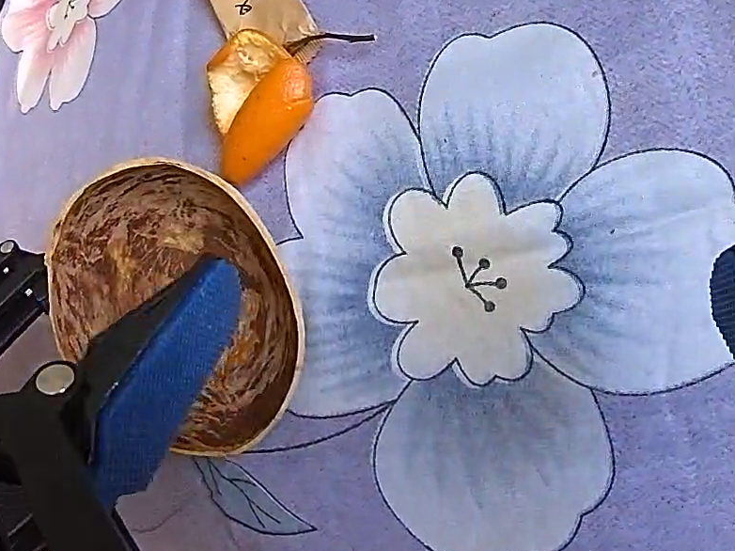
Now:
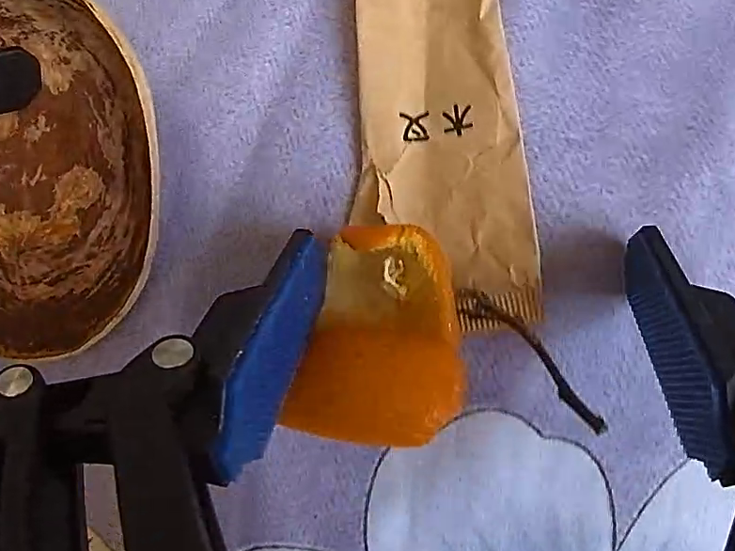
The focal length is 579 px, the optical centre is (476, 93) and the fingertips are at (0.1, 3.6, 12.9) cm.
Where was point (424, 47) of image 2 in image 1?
out of view
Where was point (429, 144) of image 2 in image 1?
[252, 9]
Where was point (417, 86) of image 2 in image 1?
out of view
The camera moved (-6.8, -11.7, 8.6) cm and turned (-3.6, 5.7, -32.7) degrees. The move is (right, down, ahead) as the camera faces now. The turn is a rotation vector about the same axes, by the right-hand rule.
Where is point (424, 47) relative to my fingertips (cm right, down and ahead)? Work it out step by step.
In image 1: out of view, so can't triangulate
Depth ≈ 14.5 cm
Right of the camera = (x - centre x) * depth / focal length = (424 - 476) * 14.5 / 579 = -1.3 cm
Down from the camera = (y - centre y) * depth / focal length = (47 - 93) * 14.5 / 579 = -1.2 cm
Offset = (right, down, depth) - fingertips = (-1.3, -1.2, 14.5) - (0.1, 3.6, 12.9) = (-1.4, -4.8, 1.6) cm
Between the fingers? no
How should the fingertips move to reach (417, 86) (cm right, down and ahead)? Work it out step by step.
In image 1: out of view, so can't triangulate
Depth ≈ 14.1 cm
Right of the camera = (x - centre x) * depth / focal length = (417 - 476) * 14.1 / 579 = -1.4 cm
Down from the camera = (y - centre y) * depth / focal length = (86 - 93) * 14.1 / 579 = -0.2 cm
Offset = (right, down, depth) - fingertips = (-1.4, -0.2, 14.1) - (0.1, 3.6, 12.9) = (-1.5, -3.8, 1.2) cm
Between the fingers? no
